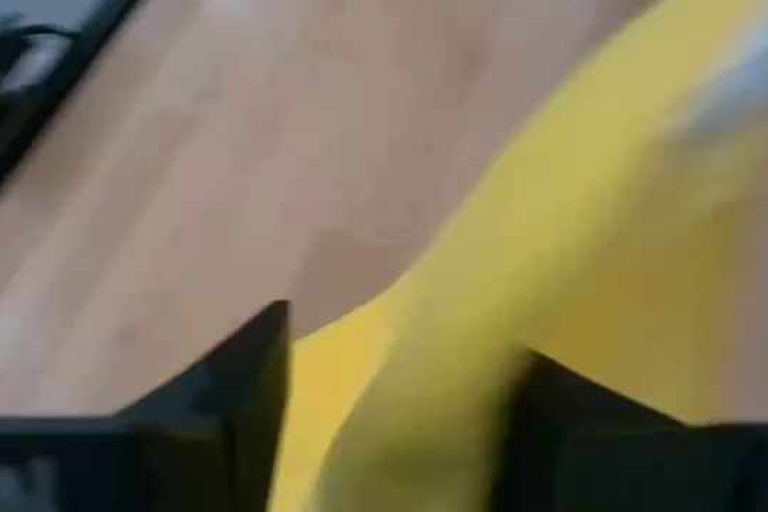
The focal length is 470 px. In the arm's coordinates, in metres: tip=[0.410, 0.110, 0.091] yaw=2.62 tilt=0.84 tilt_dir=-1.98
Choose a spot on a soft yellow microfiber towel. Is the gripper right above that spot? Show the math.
Soft yellow microfiber towel: pixel (604, 289)
Spot straight below the gripper: (375, 404)
Offset right in the image ≈ 0.091 m
Offset up in the image ≈ 0.036 m
Image right, in the arm's axes = (cos(yaw), sin(yaw)) = (cos(2.62), sin(2.62)) = (-0.867, 0.498)
Image up, in the arm's axes = (-sin(yaw), cos(yaw)) = (-0.498, -0.867)
Move = offset right × image right + offset up × image up = 0.091 × (-0.867, 0.498) + 0.036 × (-0.498, -0.867) = (-0.097, 0.014) m
New position = tip + move = (0.410, 0.110) + (-0.097, 0.014) = (0.313, 0.124) m
Distance to move = √((-0.097)² + 0.014²) = 0.098 m
Lined up (within 0.02 m)? 0.098 ≥ 0.02, so no
